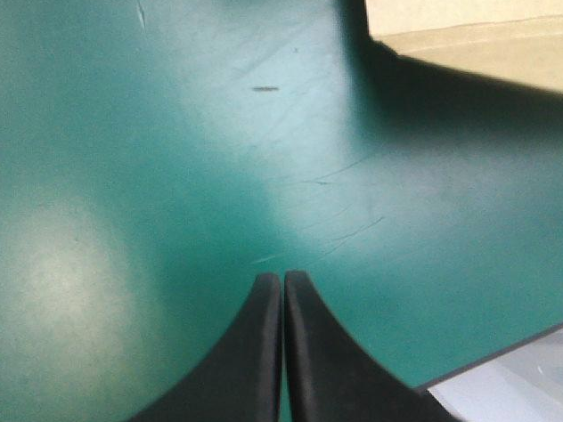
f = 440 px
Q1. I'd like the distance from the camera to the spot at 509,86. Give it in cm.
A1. About 16.8 cm.

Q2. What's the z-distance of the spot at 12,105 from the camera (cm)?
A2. About 15.4 cm.

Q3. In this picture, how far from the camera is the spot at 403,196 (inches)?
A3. About 6.6 in.

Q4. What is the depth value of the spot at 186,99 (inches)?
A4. About 6.2 in.

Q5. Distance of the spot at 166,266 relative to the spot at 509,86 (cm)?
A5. About 14.6 cm.

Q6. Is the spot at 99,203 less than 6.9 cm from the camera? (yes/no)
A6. No.

